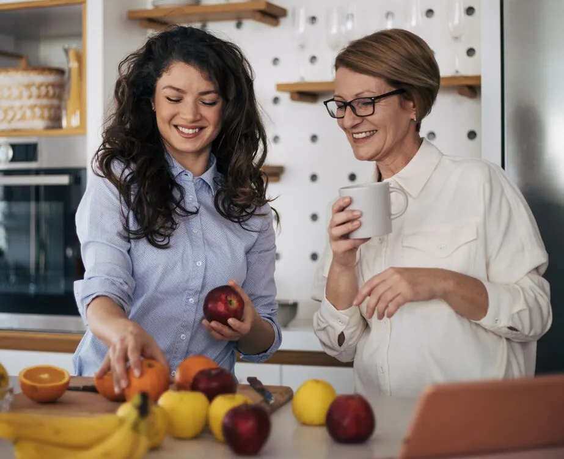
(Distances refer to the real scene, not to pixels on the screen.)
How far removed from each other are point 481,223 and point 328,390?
64 centimetres

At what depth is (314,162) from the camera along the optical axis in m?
3.11

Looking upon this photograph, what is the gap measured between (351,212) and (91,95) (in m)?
1.68

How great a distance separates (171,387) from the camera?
4.59ft

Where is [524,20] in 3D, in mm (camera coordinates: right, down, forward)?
(730, -629, 2381)

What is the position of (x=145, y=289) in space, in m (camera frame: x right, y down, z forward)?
(-0.28, 0.12, 1.63)

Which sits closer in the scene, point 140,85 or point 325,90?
point 140,85

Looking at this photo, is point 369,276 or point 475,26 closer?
point 369,276

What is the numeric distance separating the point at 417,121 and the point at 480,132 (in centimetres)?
114

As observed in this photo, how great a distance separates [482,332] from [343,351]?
31 cm

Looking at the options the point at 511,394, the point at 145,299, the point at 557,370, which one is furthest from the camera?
the point at 557,370

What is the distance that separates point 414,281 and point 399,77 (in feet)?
1.57

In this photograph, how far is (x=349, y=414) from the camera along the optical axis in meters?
1.12

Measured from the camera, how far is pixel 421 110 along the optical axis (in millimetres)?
1804

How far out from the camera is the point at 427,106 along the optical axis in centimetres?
181

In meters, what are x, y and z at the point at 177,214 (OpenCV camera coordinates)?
(-0.22, -0.03, 1.68)

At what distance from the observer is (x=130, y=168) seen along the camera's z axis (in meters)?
1.66

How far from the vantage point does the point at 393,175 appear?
6.00 feet

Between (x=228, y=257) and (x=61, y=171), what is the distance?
148 cm

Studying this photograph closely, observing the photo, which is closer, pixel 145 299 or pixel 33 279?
pixel 145 299

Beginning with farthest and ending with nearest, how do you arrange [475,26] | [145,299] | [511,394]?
[475,26]
[145,299]
[511,394]

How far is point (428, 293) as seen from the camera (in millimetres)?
1556

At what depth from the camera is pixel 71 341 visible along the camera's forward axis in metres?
2.84
